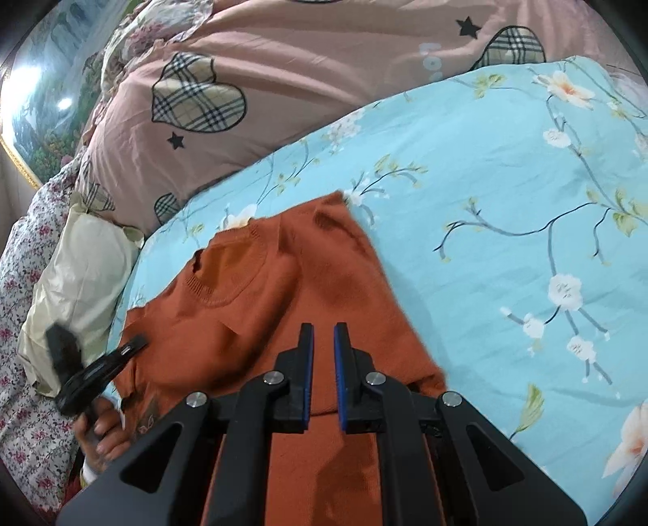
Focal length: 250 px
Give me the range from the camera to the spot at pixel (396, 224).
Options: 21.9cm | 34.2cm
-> 21.9cm
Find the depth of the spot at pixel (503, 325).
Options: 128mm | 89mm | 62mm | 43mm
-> 128mm
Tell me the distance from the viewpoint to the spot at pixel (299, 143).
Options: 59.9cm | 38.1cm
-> 38.1cm
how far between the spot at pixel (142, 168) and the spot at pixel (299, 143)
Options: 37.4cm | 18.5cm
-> 37.4cm
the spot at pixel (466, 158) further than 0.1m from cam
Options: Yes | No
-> Yes
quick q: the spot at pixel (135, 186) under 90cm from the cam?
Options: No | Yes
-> Yes
